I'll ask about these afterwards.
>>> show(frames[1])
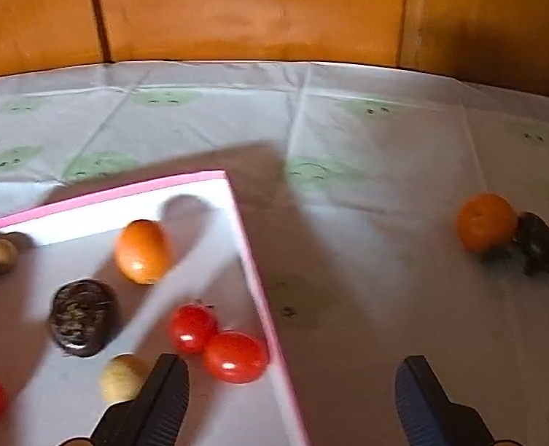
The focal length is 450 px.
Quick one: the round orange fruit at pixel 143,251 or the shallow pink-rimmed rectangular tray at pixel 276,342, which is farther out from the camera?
the round orange fruit

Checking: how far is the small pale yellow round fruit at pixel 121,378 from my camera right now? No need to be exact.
~194 millimeters

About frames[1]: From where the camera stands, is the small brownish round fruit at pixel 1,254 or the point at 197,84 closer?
the small brownish round fruit at pixel 1,254

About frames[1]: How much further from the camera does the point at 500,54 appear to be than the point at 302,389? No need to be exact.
~242 millimeters

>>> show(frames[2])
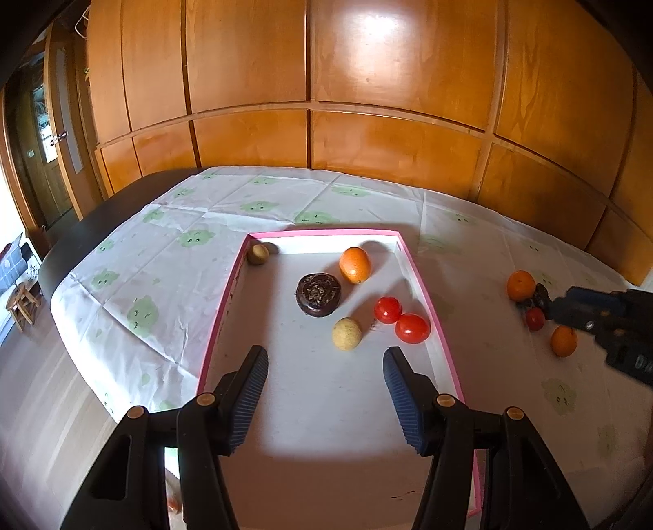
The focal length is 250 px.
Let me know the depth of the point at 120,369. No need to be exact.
~182 millimeters

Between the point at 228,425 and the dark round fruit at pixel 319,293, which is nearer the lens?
the point at 228,425

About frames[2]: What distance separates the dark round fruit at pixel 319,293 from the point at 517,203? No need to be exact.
~510 millimeters

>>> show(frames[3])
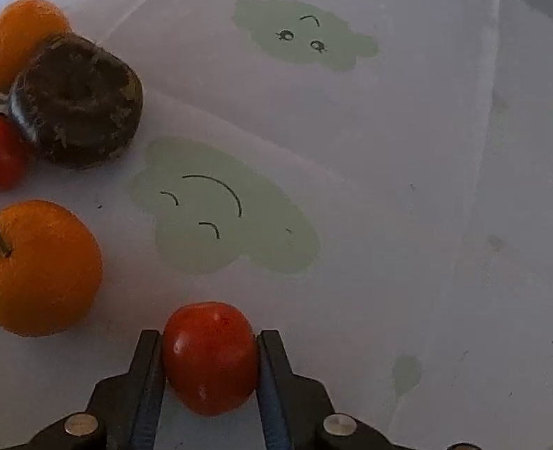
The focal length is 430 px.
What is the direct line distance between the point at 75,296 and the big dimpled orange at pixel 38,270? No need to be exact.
~13 millimeters

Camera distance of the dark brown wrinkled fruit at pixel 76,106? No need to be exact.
~122 millimeters

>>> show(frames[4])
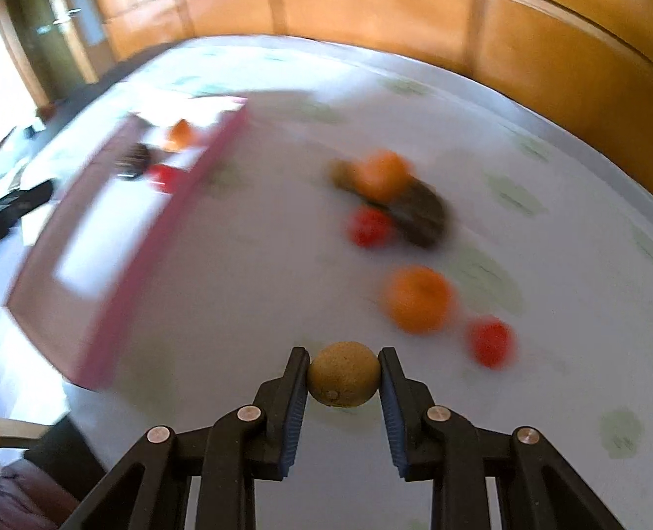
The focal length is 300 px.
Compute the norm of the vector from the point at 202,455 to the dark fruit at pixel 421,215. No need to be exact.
~173 millimeters

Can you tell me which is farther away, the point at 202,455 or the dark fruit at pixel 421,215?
the dark fruit at pixel 421,215

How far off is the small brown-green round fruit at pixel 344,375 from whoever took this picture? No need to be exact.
~102 millimeters

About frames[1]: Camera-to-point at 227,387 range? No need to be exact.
~215 millimeters

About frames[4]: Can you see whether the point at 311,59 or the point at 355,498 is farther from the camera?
the point at 311,59

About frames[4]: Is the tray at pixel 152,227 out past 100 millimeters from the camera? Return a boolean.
true

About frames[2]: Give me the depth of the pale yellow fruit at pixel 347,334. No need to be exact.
~197 millimeters

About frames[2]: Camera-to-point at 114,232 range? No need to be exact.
~378 millimeters

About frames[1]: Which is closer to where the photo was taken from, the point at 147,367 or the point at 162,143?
the point at 147,367

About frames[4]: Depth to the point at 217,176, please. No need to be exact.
~253 millimeters

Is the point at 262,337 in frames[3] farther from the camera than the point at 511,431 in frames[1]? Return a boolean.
false

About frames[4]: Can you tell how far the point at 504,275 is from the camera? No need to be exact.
~192 millimeters

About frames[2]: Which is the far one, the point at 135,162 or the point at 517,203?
the point at 135,162

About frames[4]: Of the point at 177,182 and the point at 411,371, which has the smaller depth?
the point at 411,371

